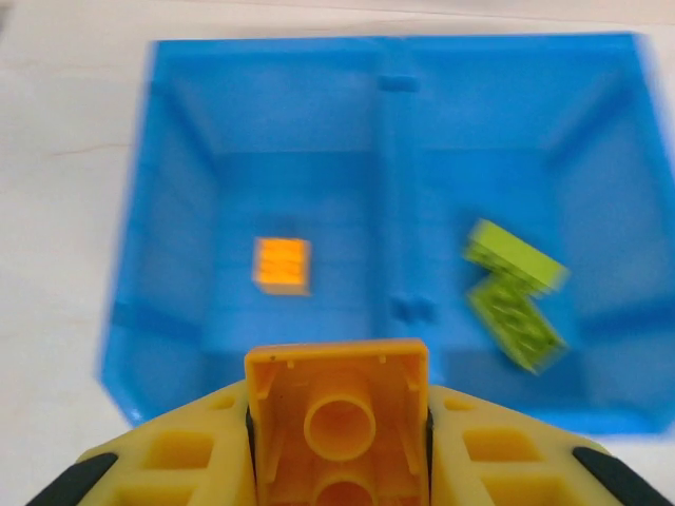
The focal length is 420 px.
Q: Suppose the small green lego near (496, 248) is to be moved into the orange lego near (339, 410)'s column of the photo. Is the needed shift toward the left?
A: Yes.
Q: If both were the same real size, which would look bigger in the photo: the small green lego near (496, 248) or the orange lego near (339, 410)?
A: The orange lego.
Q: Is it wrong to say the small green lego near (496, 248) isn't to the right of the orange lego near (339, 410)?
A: Yes.
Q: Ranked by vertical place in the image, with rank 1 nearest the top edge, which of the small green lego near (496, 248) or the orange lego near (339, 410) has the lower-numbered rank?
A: The small green lego.
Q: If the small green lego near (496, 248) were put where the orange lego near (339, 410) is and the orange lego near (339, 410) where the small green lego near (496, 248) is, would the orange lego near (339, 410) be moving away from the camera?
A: Yes.
